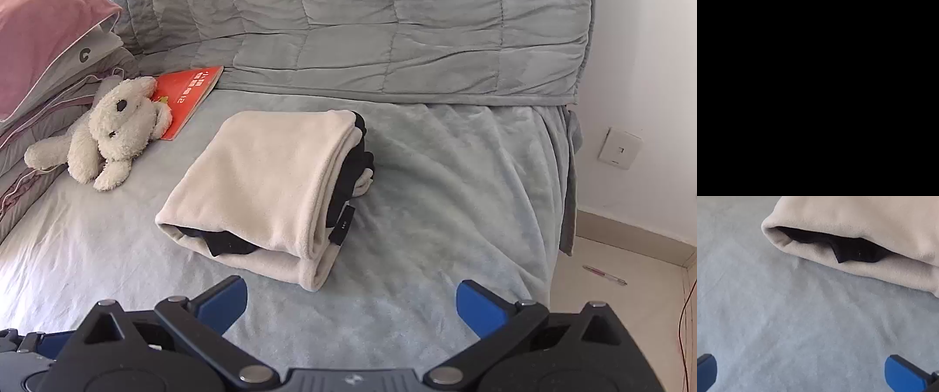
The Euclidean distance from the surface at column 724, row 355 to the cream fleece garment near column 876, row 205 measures 19.4 cm.
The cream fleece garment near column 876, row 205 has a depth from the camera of 22.7 cm.
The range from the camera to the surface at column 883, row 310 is 22.5 cm.
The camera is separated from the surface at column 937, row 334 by 20.8 cm.
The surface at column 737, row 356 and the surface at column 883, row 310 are 13.5 cm apart.
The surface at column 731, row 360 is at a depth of 21.5 cm.
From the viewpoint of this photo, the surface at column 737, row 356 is 21.7 cm away.
